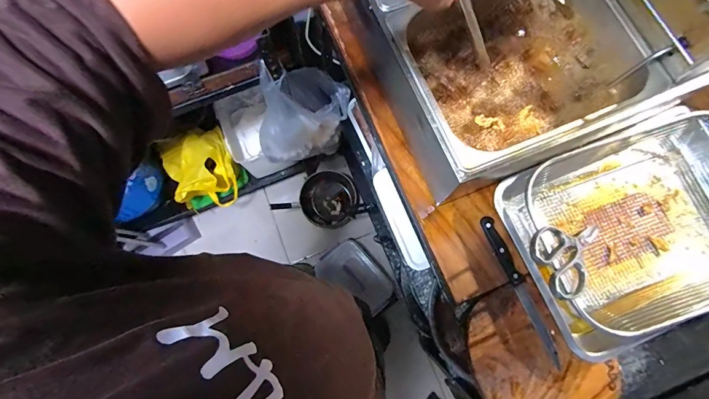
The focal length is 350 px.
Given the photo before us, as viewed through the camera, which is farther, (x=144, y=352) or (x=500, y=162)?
(x=500, y=162)

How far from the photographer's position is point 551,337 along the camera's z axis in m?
0.552

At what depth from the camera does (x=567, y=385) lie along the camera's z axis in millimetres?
534

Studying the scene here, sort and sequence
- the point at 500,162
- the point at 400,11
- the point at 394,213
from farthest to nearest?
1. the point at 394,213
2. the point at 400,11
3. the point at 500,162

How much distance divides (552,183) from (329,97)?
62.9cm

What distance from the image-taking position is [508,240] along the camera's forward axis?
59.4 centimetres

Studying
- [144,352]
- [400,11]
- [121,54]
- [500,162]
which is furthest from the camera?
[400,11]

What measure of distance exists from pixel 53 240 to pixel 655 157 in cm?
82.1

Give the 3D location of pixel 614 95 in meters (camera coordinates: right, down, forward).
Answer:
(0.393, -0.157, 0.534)

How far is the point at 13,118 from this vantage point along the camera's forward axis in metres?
0.202

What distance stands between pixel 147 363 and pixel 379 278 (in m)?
1.153

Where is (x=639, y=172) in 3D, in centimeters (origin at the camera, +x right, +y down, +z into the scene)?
(49.2, -4.7, 61.0)

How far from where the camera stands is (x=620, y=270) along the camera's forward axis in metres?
0.573

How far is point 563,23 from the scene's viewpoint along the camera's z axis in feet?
1.889

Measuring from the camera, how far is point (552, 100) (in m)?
0.535

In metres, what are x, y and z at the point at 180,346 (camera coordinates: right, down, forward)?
(-0.119, 0.101, 0.241)

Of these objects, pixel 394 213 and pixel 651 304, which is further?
pixel 394 213

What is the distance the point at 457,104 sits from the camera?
1.789 ft

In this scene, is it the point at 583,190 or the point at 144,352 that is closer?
the point at 144,352

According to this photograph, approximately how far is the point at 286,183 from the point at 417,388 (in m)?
1.023

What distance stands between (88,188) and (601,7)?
0.704m

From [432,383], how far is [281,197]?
98.5cm

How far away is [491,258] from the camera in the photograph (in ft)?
1.915
